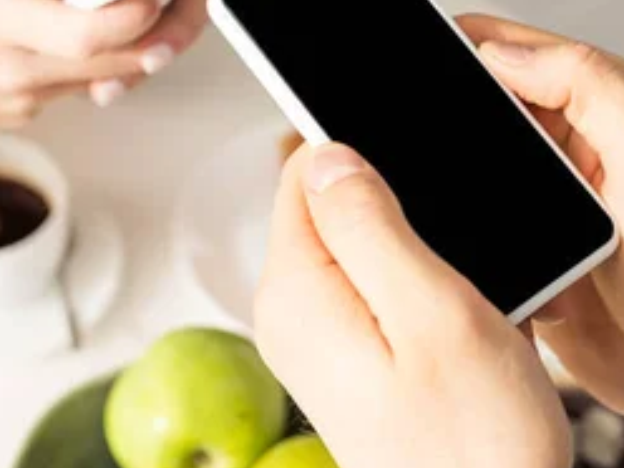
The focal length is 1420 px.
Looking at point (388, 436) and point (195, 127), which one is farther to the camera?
point (195, 127)

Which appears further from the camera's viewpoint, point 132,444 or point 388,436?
point 132,444

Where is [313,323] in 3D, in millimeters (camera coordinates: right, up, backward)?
(0, -34, -552)

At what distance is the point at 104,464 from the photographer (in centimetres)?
71

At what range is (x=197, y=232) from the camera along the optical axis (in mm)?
867

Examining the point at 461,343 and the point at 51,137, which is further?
the point at 51,137

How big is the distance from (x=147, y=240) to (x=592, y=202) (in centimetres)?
33

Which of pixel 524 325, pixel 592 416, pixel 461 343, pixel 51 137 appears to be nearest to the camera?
pixel 461 343

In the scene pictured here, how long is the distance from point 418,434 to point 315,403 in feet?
0.17

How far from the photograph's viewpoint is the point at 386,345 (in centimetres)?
54

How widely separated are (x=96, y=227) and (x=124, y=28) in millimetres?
176

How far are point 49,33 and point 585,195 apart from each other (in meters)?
0.29

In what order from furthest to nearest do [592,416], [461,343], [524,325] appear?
[592,416], [524,325], [461,343]

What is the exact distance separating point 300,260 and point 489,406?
0.32 feet

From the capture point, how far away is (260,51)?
2.00 feet

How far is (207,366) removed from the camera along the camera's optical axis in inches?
26.7

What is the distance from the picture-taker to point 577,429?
0.75m

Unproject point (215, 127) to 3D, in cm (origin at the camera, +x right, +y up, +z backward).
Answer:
(-6, 7, -93)

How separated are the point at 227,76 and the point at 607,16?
0.97 metres

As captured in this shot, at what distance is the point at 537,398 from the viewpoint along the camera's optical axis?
521 mm

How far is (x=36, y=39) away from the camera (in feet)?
2.39

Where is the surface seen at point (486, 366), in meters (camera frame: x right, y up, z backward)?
(0.06, -0.05, -0.52)

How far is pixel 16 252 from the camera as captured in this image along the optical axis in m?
0.78
